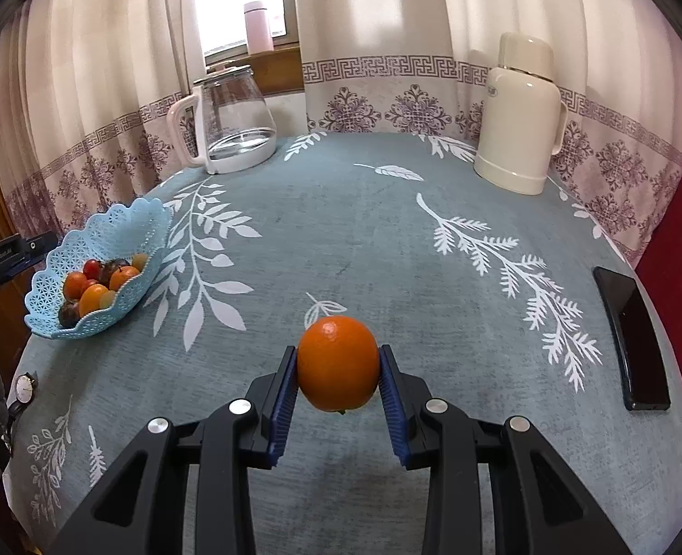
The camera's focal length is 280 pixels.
Q: Where along the depth axis is the spot at column 433, row 357, counting from the camera? Tell me briefly.
A: Close to 17.6 cm.
Q: Roughly how far is the spot at column 190, row 406 from the spot at column 139, row 288 in the actual scene? Tell me briefly.
A: Estimated: 11.6 cm.
Q: please estimate depth for the spot at column 139, row 288
Tell me briefly.
A: The camera is 19.9 cm from the spot at column 139, row 288.
Q: Hey, which is nearer the camera, the spot at column 335, row 468 or the spot at column 204, row 246? Tell me briefly.
A: The spot at column 335, row 468 sits closer.
Q: Please tell me the depth of the spot at column 176, row 223 as seen from the camera. Tell me briefly.
A: Somewhere near 33.2 cm.
Q: is the spot at column 210, row 455 more distant from the lens than the spot at column 190, row 406
A: No
